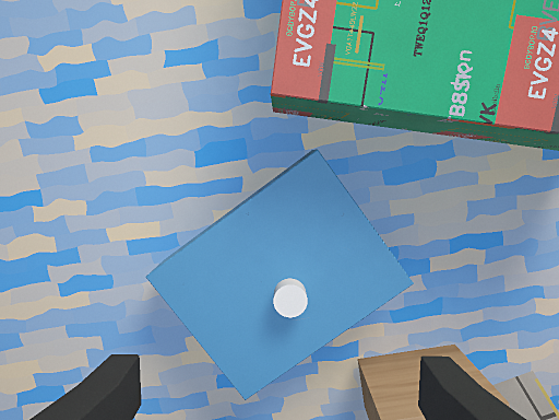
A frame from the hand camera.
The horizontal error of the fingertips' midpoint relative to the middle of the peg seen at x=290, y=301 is 0.7 centimeters.
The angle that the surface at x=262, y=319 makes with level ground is 0 degrees.
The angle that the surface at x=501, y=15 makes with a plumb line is 90 degrees.
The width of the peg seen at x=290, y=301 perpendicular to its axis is 1.7 centimeters.
